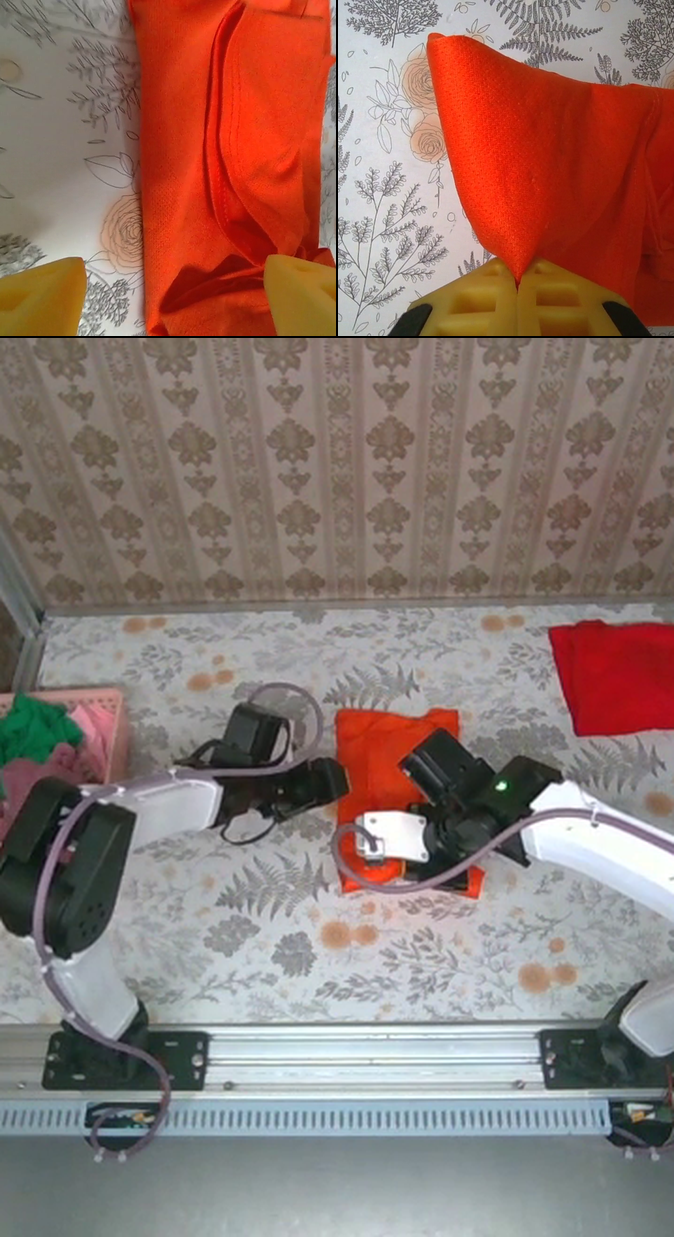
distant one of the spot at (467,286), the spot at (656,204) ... the spot at (656,204)
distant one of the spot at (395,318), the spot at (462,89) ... the spot at (395,318)
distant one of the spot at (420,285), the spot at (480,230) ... the spot at (420,285)
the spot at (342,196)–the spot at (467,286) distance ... 0.16 metres
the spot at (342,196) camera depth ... 0.19 metres
